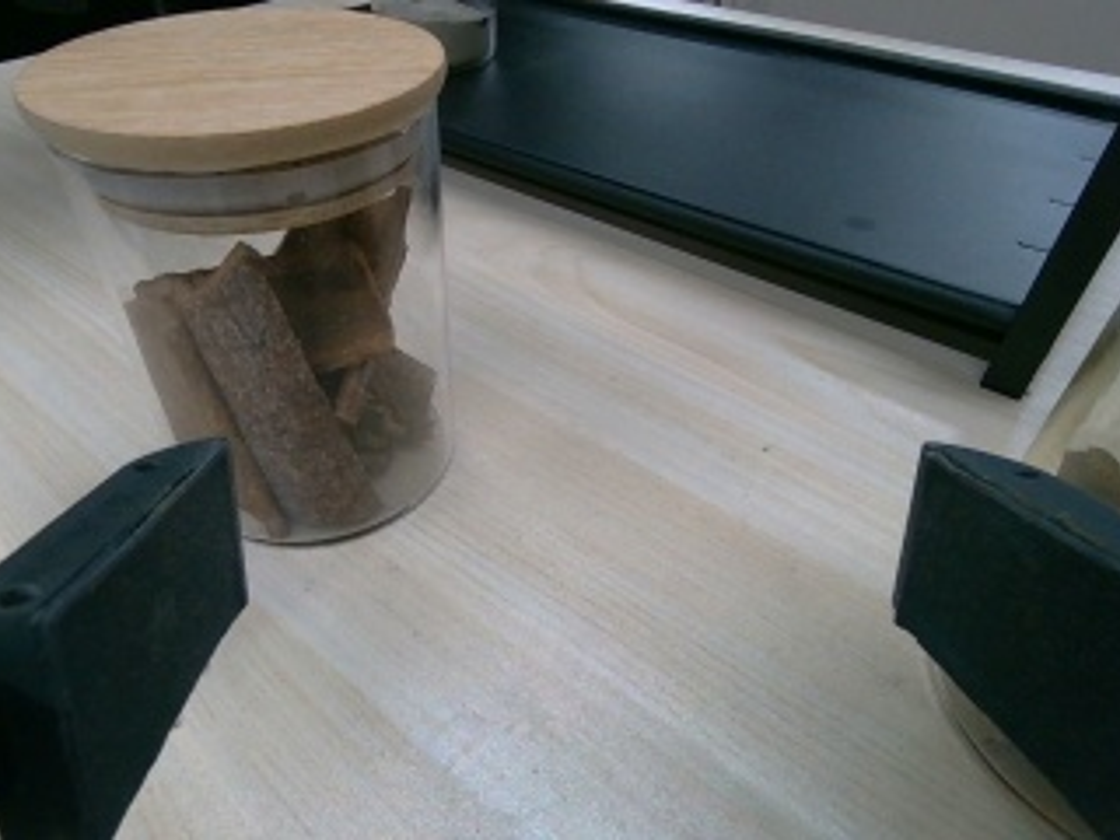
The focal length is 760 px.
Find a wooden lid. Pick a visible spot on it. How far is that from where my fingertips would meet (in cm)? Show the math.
Where the fingertips would meet: at (556, 465), depth ≈ 11.2 cm
Wooden lid: at (215, 92), depth ≈ 11.2 cm
Forward = object depth − fingertip depth = 11.2 − 11.2 = 0.0 cm
Right of the fingertips ≈ -5.0 cm
Down from the fingertips ≈ -5.5 cm
Distance = √(forward² + right² + down²) = √(0.0² + (-5.0)² + (-5.5)²) = 7.4 cm
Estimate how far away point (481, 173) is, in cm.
29.7
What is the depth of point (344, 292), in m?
0.125
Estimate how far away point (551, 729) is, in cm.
12.9
